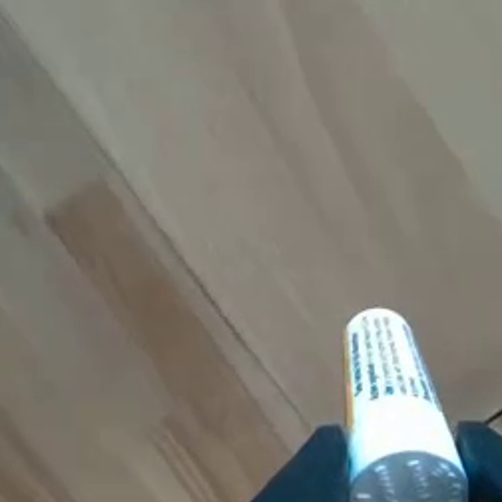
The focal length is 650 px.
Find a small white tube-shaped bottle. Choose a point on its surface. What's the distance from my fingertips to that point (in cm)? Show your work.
Where the fingertips would meet: pixel (406, 452), depth: about 10.9 cm
Small white tube-shaped bottle: pixel (407, 481), depth: about 8.9 cm
Ahead = object depth - fingertip depth = 8.9 - 10.9 = -2.0 cm
Right of the fingertips: about -0.2 cm
Down from the fingertips: about 0.1 cm
Straight-line distance = sqrt(ahead^2 + right^2 + down^2) = sqrt((-2.0)^2 + (-0.2)^2 + 0.1^2) = 2.0 cm
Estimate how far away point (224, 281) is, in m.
0.185
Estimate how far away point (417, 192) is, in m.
0.185
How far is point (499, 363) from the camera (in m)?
0.196
